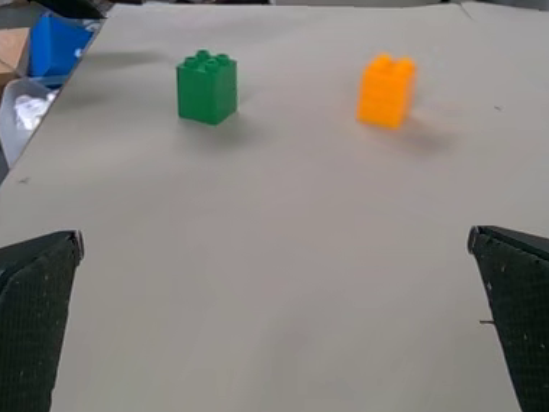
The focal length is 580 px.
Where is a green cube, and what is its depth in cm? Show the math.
Position in the image: (207, 88)
Edge pixels: (207, 49), (207, 123)
Apparent size = 123 - 49 = 74 px
Physical size ≈ 4.9 cm
Distance from the camera = focal length × physical size / apparent size = 580 × 4.9 / 74 = 38.4 cm
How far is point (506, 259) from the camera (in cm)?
9.2
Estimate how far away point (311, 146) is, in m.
0.368
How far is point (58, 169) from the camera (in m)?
0.344
